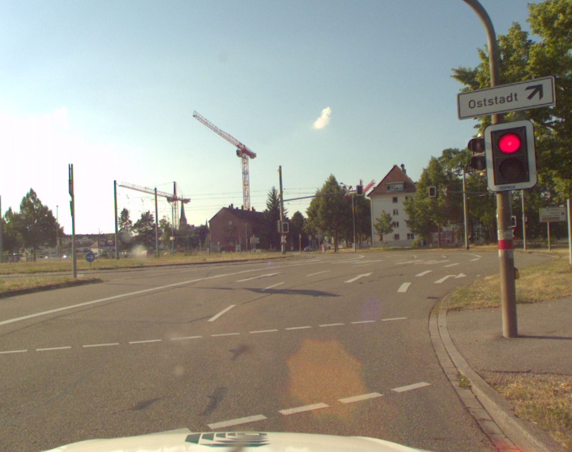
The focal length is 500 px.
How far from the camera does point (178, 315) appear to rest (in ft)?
35.3

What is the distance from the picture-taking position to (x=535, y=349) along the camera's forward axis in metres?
7.09

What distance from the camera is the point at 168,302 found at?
43.0ft

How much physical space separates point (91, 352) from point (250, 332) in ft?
9.13

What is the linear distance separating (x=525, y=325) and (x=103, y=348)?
6.85 m

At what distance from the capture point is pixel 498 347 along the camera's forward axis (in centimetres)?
731

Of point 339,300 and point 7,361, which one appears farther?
point 339,300

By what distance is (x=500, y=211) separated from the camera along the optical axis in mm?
67952

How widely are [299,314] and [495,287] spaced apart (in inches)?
250

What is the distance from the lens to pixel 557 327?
8613mm

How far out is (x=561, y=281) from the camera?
1587 cm

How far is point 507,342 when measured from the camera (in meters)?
7.60

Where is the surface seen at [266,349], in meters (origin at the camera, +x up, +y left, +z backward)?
(-1.79, 0.34, -7.25)

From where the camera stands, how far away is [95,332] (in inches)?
338

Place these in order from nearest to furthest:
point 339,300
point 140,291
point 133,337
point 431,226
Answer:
point 133,337 → point 339,300 → point 140,291 → point 431,226

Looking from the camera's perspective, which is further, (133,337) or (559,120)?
(559,120)

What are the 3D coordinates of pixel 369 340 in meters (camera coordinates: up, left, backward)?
(-1.77, -1.22, -7.93)

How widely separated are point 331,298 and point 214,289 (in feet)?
15.7

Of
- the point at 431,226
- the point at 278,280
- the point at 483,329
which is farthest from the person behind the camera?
the point at 431,226

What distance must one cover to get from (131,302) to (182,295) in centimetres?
233

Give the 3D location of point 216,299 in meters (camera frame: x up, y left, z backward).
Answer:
(-2.07, 2.10, -14.07)

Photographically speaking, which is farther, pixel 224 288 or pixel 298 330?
pixel 224 288

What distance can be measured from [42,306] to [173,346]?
7056mm
